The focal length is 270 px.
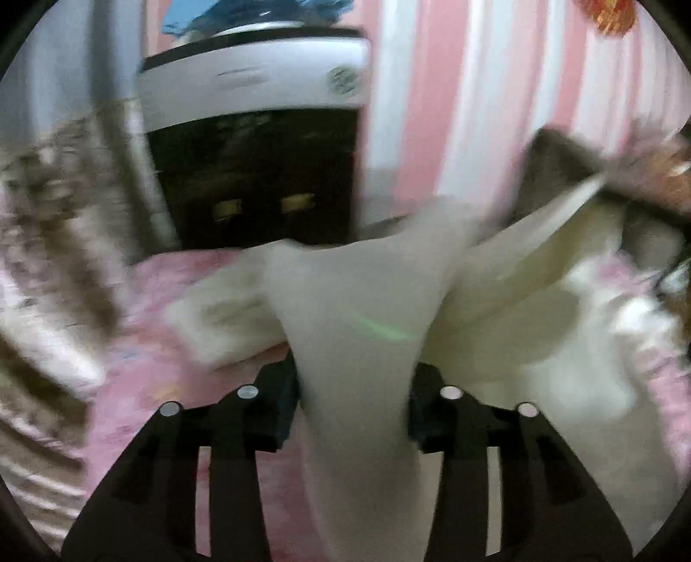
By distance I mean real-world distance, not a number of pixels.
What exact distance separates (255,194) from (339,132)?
0.184 meters

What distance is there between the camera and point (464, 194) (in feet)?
2.657

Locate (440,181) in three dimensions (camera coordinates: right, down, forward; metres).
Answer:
(0.302, -0.305, 0.773)

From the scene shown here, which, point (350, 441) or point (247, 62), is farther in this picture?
point (247, 62)

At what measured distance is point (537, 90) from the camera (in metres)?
0.519

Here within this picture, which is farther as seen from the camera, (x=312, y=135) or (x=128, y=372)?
(x=312, y=135)

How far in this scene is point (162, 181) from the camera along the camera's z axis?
35.5 centimetres

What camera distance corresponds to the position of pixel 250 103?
0.302m

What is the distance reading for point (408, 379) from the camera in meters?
0.091

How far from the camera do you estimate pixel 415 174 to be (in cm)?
75.1

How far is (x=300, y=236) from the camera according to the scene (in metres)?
0.525

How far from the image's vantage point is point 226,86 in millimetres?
275

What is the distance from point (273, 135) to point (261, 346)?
0.971 feet

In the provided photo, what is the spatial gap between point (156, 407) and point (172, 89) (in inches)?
16.12

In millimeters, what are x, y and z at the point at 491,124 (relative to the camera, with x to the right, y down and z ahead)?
(445, -467, 628)

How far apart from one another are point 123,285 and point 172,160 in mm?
252

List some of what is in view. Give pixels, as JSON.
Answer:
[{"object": "water dispenser", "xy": [259, 143]}, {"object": "rumpled cream garment", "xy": [359, 329]}]

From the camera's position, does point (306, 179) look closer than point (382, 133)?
Yes
